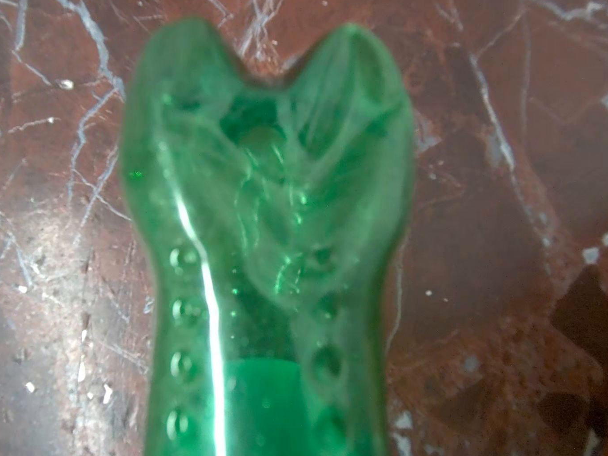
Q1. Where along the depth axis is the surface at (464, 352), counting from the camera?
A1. By my estimate, the surface at (464, 352) is 11.7 cm from the camera.

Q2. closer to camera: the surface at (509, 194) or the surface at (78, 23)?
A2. Between the surface at (509, 194) and the surface at (78, 23), the lens is nearest to the surface at (78, 23).

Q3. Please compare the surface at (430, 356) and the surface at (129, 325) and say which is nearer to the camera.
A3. Between the surface at (430, 356) and the surface at (129, 325), the one more in the foreground is the surface at (129, 325).

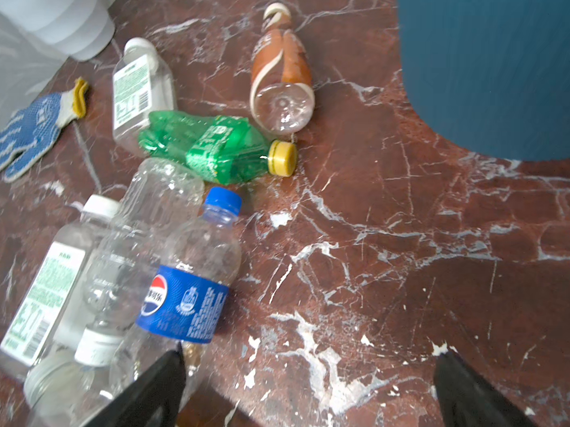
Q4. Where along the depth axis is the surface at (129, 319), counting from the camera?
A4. By my estimate, the surface at (129, 319) is 23.2 cm from the camera.

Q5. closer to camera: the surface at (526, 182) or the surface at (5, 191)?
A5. Between the surface at (526, 182) and the surface at (5, 191), the lens is nearest to the surface at (526, 182).

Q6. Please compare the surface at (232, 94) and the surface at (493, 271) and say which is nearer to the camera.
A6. Between the surface at (232, 94) and the surface at (493, 271), the one more in the foreground is the surface at (493, 271).

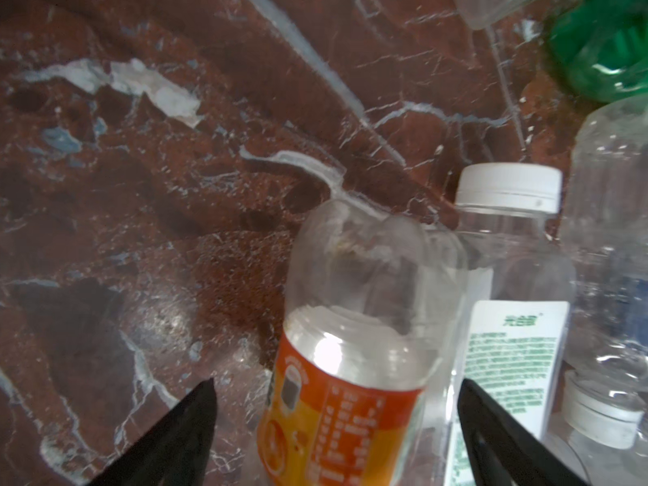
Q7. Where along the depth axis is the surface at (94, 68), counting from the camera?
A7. By my estimate, the surface at (94, 68) is 10.2 cm from the camera.

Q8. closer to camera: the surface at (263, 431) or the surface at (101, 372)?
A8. Between the surface at (263, 431) and the surface at (101, 372), the lens is nearest to the surface at (263, 431).

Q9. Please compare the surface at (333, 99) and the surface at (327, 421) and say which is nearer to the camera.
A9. Between the surface at (333, 99) and the surface at (327, 421), the one more in the foreground is the surface at (327, 421).

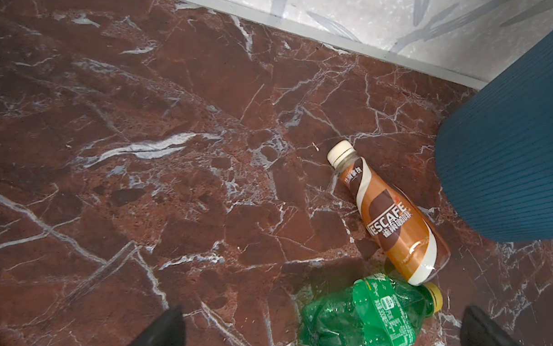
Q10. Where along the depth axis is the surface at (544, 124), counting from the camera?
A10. By my estimate, the surface at (544, 124) is 25.8 cm from the camera.

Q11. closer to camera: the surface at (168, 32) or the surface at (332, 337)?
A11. Between the surface at (168, 32) and the surface at (332, 337), the lens is nearest to the surface at (332, 337).

